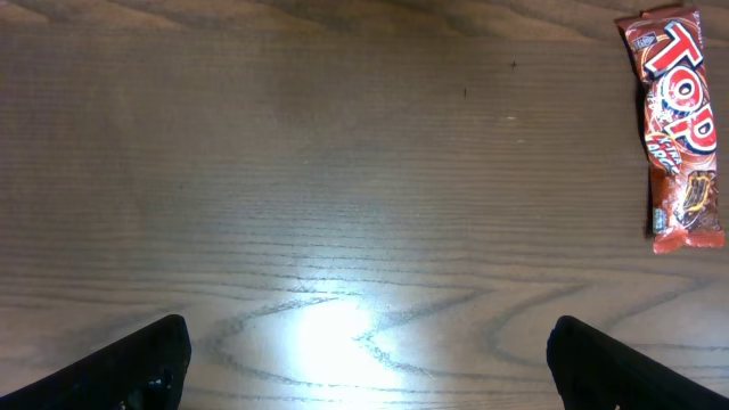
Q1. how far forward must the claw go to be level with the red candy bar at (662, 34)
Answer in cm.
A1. It's 19.8 centimeters.

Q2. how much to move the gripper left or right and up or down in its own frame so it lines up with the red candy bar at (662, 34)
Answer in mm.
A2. Move the gripper 195 millimeters right and 67 millimeters up.

